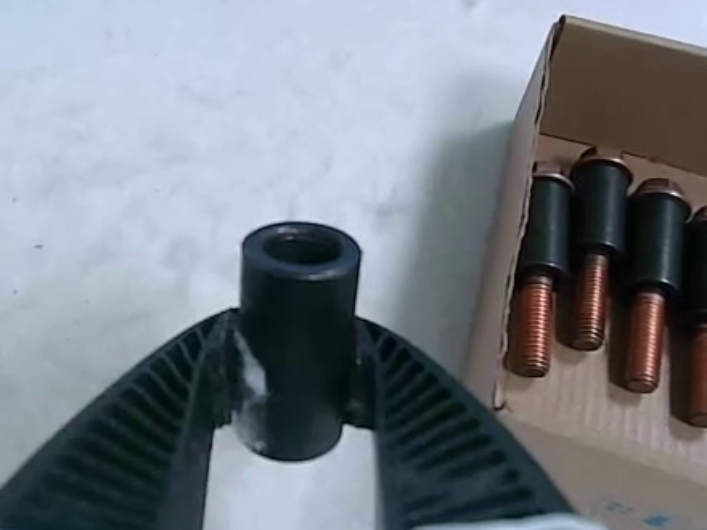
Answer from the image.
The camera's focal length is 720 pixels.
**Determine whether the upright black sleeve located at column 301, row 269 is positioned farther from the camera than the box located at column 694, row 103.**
Nope.

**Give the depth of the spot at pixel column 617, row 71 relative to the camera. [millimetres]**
I'd say 244 millimetres.

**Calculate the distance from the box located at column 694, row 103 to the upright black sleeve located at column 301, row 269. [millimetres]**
approx 187 millimetres

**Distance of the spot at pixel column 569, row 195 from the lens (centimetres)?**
23.8 centimetres, roughly.

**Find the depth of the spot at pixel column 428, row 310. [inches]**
It's roughly 9.0 inches from the lens.

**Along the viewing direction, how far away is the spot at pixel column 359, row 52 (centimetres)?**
Maybe 29.3 centimetres.

